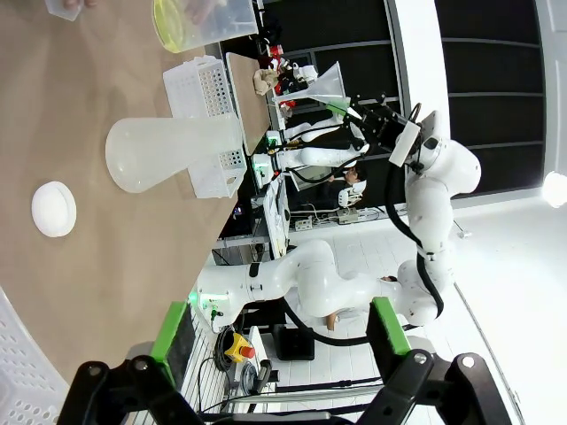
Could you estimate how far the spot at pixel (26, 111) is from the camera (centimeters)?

22.3cm

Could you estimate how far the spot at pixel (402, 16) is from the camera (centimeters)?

352.6cm

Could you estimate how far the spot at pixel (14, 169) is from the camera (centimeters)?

21.1cm

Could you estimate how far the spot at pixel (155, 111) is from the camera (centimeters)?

50.0cm

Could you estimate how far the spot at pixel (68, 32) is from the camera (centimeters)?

27.3cm

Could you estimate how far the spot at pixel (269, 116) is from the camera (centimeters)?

278.6cm

